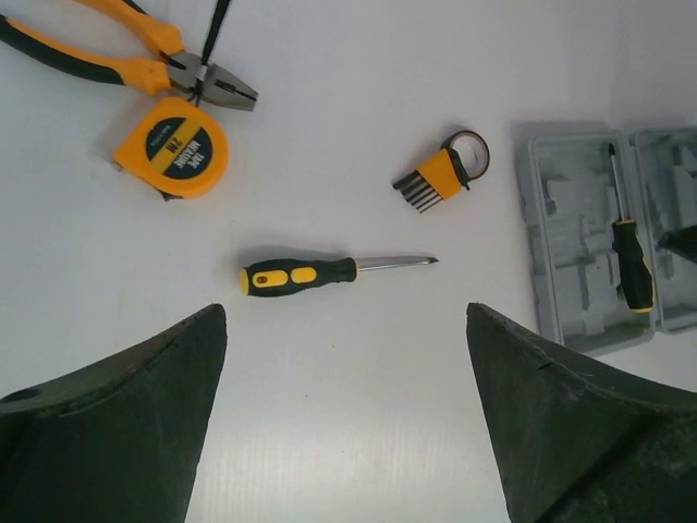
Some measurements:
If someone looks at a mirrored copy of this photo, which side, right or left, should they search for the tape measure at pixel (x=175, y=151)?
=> Right.
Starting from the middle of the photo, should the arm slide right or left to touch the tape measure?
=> Left.
